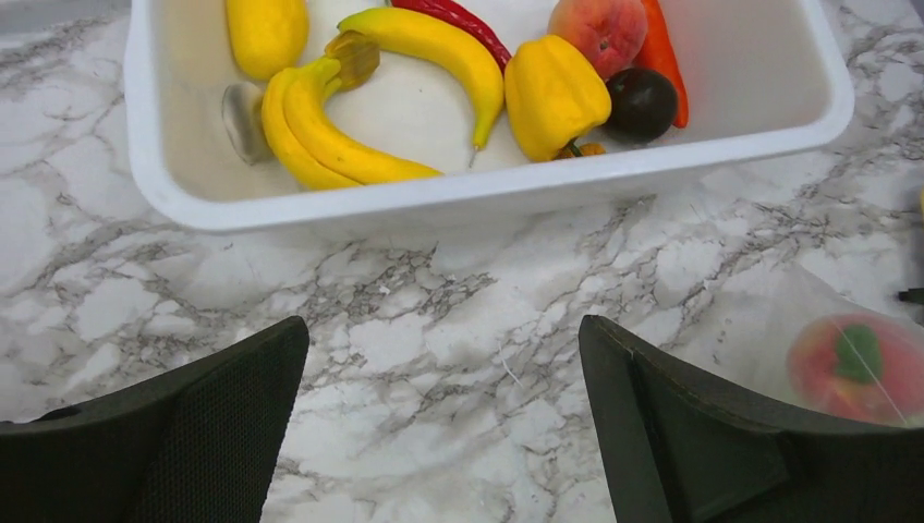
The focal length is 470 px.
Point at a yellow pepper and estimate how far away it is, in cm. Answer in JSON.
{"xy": [559, 104], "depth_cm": 35.4}
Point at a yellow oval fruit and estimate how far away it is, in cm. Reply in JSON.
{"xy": [252, 33], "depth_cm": 35.9}
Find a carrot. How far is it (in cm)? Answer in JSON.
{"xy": [656, 57], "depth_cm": 41.5}
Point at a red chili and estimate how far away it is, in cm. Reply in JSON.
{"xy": [476, 27], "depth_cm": 40.0}
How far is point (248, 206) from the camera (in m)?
0.23
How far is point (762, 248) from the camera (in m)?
0.43
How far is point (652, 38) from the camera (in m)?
0.42
